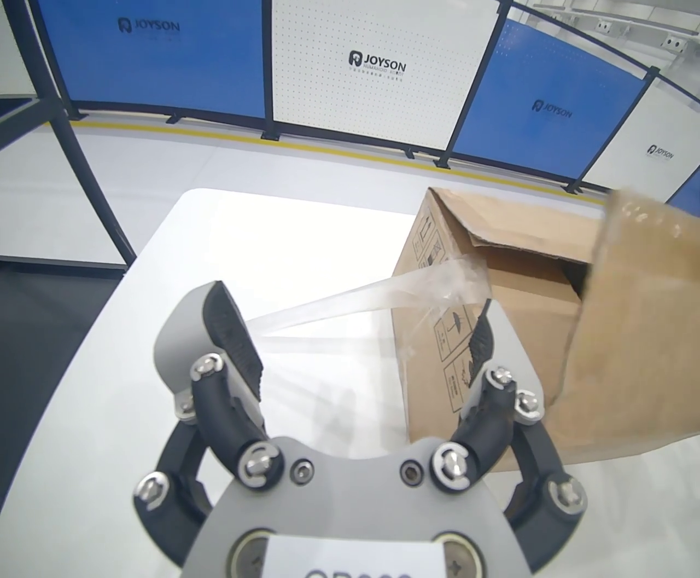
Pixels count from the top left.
When the spot at pixel (215, 409) and the brown cardboard box at (431, 388) are compared by distance to the camera, the closer is the spot at pixel (215, 409).
Measured from the camera, the spot at pixel (222, 269) is 0.362 m away.
The camera depth at the spot at pixel (544, 259) is 0.236 m.
From the spot at pixel (222, 269) to the spot at pixel (544, 259) it is 0.382 m.
From the spot at pixel (247, 107) to the brown cardboard box at (431, 388) it is 2.440 m.
